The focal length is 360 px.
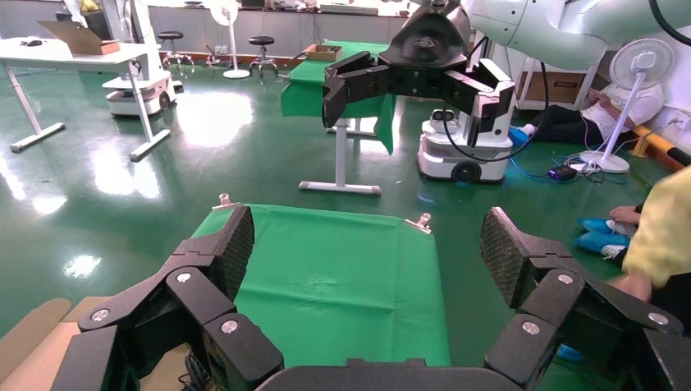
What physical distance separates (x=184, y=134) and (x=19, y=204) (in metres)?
1.256

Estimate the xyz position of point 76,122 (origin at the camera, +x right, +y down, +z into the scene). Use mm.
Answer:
(-2435, -658, 3219)

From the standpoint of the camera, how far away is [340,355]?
0.621 meters

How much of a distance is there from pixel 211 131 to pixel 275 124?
1.885 ft

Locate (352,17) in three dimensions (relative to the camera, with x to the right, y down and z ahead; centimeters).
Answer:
(9.0, -229.5, 462.0)

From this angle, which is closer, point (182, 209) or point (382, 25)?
point (182, 209)

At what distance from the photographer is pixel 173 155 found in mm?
2771

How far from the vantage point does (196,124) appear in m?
3.297

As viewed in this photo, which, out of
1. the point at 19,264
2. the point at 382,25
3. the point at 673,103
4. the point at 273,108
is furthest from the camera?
the point at 382,25

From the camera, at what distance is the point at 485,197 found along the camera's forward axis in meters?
2.397

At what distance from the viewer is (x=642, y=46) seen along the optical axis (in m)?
2.432

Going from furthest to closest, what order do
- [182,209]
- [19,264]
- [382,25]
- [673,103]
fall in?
1. [382,25]
2. [673,103]
3. [182,209]
4. [19,264]

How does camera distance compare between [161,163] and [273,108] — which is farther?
[273,108]

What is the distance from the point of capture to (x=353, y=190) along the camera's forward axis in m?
2.396

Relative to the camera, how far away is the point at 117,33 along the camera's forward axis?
296.4 centimetres

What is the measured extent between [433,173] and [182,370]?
2198 millimetres

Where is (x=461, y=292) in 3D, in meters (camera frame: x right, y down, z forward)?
(0.558, 0.464, 1.705)

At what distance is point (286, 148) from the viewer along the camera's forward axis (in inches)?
116.53

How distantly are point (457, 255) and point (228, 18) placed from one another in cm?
431.7

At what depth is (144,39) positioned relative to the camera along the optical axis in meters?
3.088

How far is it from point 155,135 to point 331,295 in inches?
114.68

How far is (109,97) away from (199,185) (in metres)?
1.738

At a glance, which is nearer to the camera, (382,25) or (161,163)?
(161,163)
